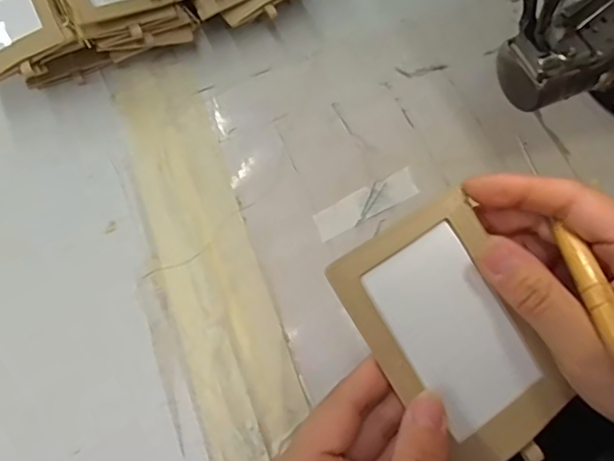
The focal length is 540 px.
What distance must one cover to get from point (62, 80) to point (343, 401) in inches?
14.86

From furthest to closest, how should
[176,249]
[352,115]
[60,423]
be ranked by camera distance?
[352,115], [176,249], [60,423]

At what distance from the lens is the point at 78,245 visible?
0.41 m

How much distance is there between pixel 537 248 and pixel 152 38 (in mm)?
334

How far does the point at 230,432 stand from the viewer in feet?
1.16

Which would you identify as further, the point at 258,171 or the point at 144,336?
the point at 258,171

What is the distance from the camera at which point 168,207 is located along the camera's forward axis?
1.376 ft

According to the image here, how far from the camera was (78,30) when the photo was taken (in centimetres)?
41.2

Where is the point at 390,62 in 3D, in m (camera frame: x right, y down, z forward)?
(0.073, -0.147, 0.467)

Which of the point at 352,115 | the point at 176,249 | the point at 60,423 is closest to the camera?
the point at 60,423

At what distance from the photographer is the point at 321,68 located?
0.46m

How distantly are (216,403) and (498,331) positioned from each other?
0.652 feet

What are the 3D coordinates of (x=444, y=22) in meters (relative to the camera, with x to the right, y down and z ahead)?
(0.125, -0.189, 0.476)

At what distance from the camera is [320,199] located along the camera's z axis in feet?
1.37

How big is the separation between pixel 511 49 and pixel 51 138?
0.35m

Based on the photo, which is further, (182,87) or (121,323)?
(182,87)

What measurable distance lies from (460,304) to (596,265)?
0.06 m

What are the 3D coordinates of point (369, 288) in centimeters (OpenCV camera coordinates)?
(2.6, 2.4, 22.9)

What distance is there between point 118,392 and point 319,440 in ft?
0.65

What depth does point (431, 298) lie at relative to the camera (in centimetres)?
23.3

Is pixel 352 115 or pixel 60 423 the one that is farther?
pixel 352 115

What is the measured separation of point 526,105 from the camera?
0.32 m

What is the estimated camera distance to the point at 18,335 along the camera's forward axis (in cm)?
38.7
